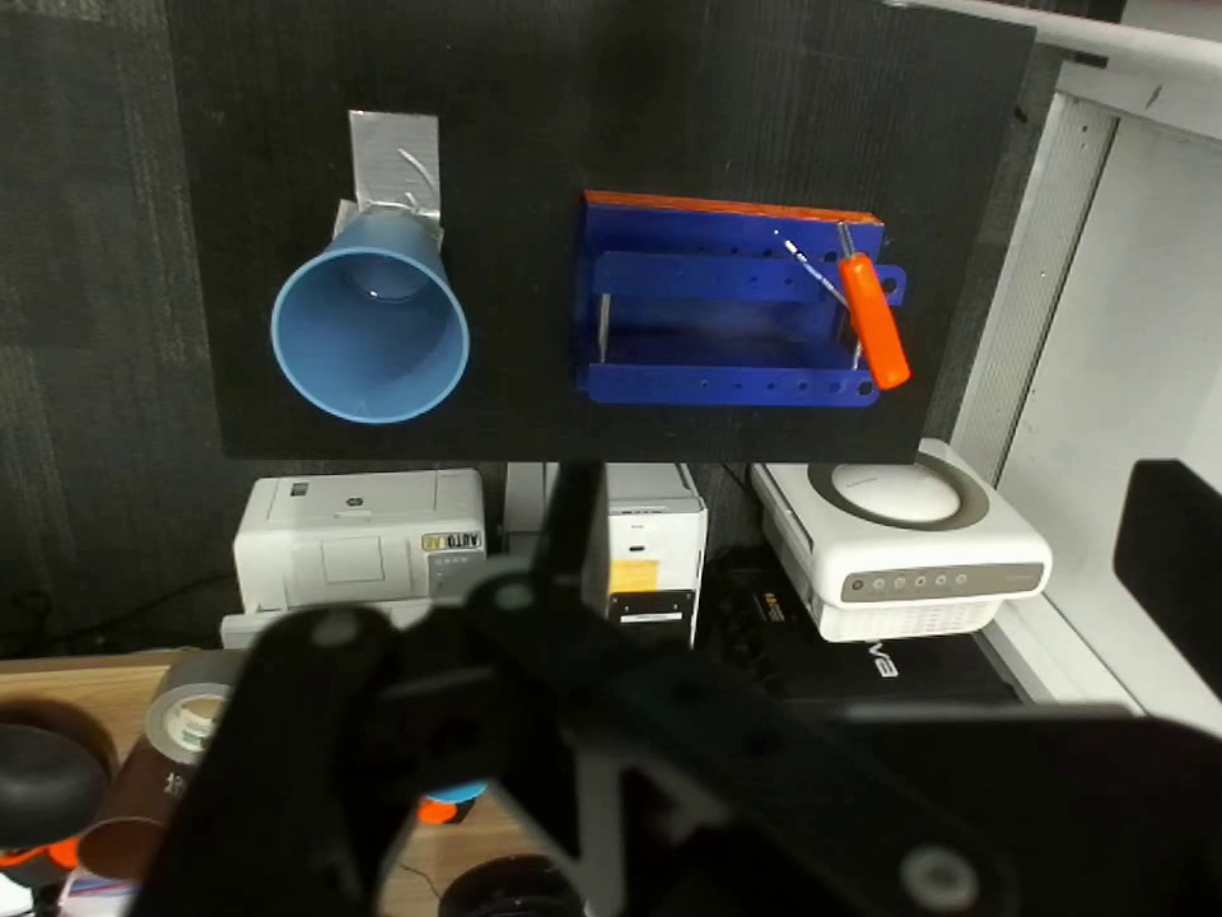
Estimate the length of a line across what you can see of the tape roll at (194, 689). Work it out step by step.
True span ≈ 10.9 cm
Opposite edges: (164, 755), (211, 651)
Span in the image = √((211 - 164)² + (755 - 651)²) = 114 px
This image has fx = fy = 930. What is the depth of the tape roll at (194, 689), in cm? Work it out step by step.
Depth = focal length × true span / span in the image = 930 × 10.9 / 114 = 88.9 cm
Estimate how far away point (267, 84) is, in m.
0.495
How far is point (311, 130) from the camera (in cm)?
51.0
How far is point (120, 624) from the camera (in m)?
1.607
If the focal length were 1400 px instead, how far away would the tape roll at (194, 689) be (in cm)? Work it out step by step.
Depth = focal length × true span / span in the image = 1400 × 10.9 / 114 = 133.9 cm
